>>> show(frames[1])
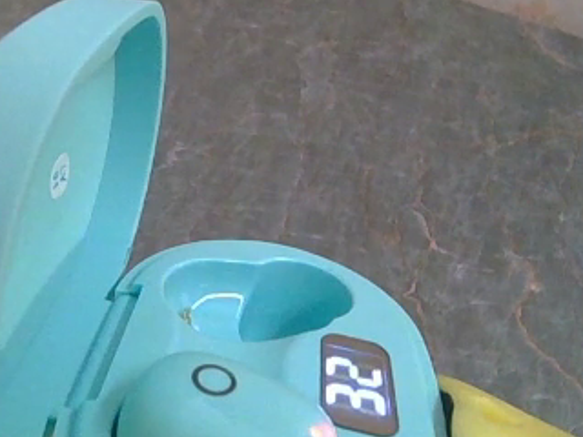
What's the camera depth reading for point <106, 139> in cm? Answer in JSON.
{"answer_cm": 11.2}
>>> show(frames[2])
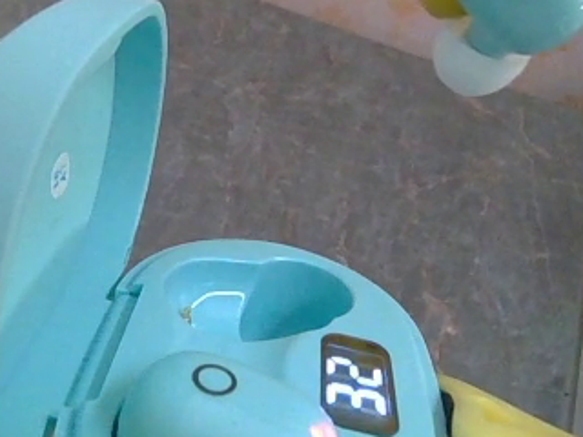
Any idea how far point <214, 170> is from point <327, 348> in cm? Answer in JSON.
{"answer_cm": 47.3}
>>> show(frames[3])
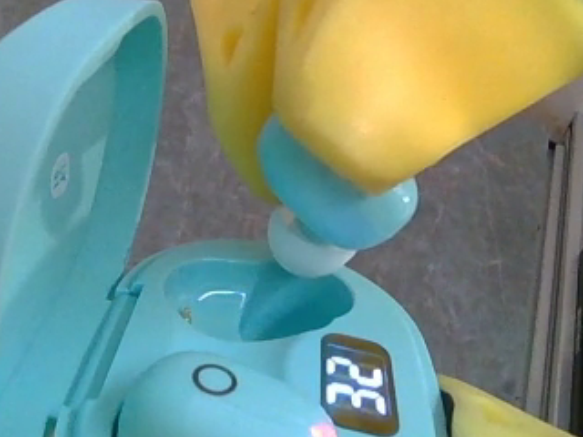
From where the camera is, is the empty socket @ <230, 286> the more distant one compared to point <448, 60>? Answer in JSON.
{"answer": true}
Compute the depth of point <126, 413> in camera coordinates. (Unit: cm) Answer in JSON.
{"answer_cm": 6.4}
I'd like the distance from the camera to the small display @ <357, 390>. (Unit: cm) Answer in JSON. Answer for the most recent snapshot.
{"answer_cm": 7.9}
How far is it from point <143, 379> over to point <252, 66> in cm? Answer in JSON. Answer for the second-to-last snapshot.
{"answer_cm": 62.1}
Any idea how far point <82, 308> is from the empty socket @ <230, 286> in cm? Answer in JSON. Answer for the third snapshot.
{"answer_cm": 2.1}
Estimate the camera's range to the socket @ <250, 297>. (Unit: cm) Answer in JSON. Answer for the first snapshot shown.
{"answer_cm": 11.1}
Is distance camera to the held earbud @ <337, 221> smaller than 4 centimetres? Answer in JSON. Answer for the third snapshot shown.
{"answer": false}
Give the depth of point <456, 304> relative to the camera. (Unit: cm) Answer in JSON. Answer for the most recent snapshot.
{"answer_cm": 51.7}
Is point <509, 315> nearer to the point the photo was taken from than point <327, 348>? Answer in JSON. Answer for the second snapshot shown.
{"answer": false}
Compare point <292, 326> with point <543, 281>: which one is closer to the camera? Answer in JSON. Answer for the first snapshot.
{"answer": "point <292, 326>"}
